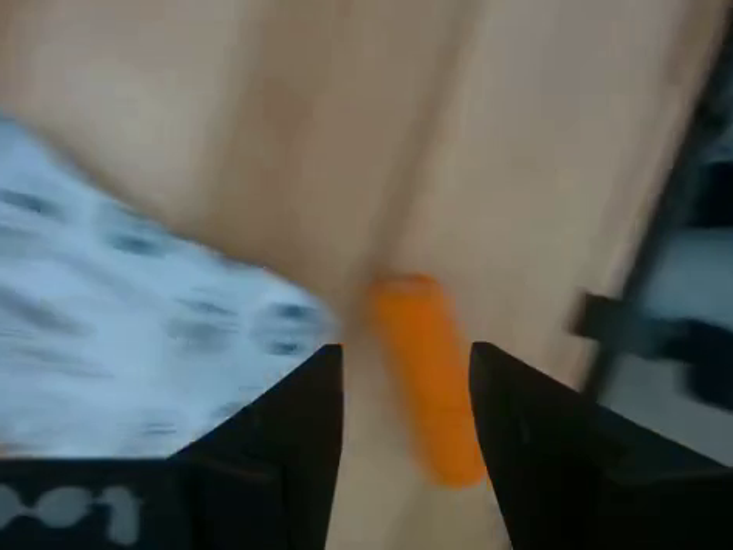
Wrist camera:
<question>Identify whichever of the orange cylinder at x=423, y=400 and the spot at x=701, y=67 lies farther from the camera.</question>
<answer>The spot at x=701, y=67</answer>
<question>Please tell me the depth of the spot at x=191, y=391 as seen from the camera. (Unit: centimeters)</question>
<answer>20.7 centimeters</answer>
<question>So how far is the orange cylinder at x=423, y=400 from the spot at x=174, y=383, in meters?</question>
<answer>0.113 meters</answer>
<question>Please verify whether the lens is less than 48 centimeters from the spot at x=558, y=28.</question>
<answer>Yes</answer>
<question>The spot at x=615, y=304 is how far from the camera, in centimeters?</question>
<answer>28.4 centimeters</answer>
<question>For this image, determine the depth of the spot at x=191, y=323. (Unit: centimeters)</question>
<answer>21.0 centimeters</answer>
